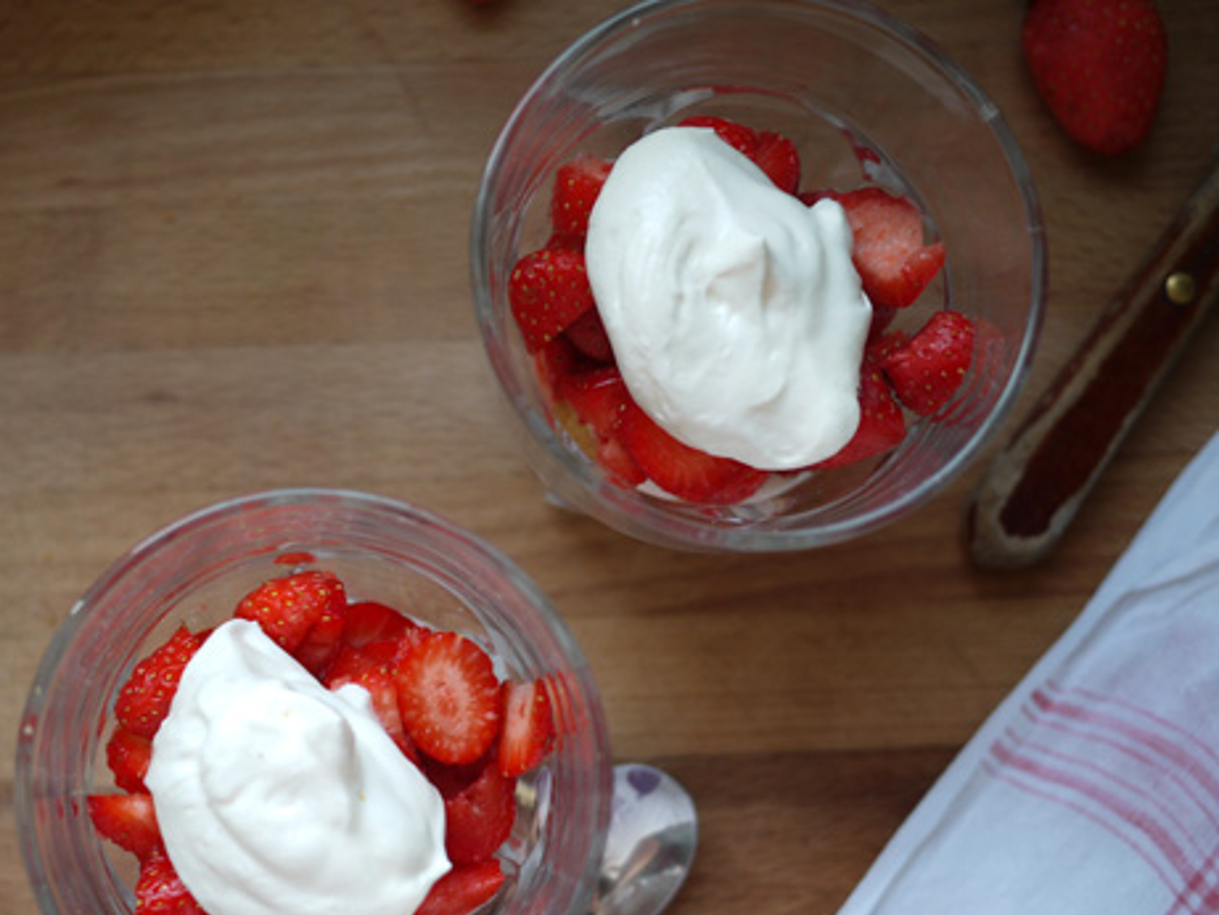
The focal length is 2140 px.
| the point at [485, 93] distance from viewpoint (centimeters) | 42.7 |
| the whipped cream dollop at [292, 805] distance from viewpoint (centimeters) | 35.0 |
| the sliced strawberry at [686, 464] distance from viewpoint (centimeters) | 38.4 |
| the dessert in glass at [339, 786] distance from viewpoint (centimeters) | 35.0 |
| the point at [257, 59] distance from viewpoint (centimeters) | 42.6 |
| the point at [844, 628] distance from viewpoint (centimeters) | 42.7 |
